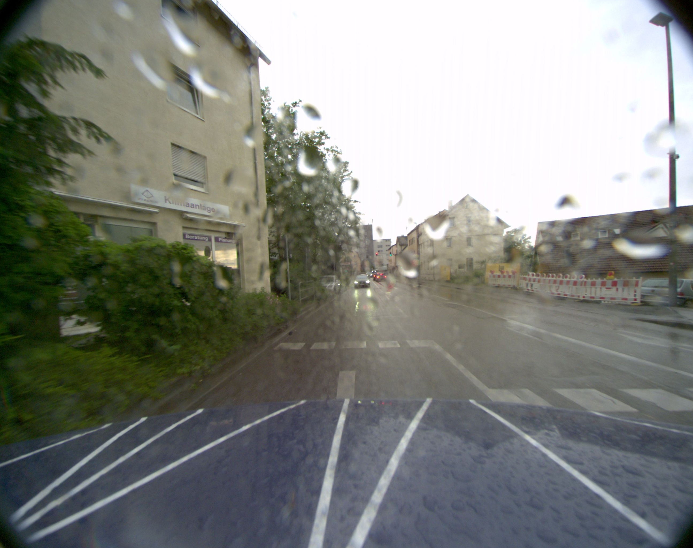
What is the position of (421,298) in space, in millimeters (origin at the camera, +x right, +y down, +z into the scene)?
(4717, 1398, 15538)

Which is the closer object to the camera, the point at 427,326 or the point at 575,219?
the point at 427,326

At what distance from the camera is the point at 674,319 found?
713 cm

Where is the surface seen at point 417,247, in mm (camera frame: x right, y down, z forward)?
(13161, -5425, 45830)

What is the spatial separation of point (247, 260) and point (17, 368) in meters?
8.93

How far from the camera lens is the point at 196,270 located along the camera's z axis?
13.2 ft

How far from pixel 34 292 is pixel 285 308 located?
5816 mm

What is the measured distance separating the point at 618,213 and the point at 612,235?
4.64 meters

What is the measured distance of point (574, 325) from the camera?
39.1 feet

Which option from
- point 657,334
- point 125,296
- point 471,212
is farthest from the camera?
point 471,212

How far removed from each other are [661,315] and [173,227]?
51.5 feet

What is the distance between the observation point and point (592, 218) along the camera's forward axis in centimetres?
3653

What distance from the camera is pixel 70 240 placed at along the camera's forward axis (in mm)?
3811

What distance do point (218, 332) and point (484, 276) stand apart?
25.7 m

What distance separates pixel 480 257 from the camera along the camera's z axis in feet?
110

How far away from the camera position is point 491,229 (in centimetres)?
3335

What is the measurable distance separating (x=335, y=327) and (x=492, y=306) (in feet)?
54.5

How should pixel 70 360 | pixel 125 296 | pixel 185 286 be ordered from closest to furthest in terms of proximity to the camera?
pixel 70 360 < pixel 125 296 < pixel 185 286

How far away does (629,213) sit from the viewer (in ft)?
114

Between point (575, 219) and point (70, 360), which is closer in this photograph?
point (70, 360)

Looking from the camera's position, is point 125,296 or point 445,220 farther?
point 445,220

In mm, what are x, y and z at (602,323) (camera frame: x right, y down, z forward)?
(11045, 2019, 10558)

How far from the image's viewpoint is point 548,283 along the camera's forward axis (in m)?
13.7
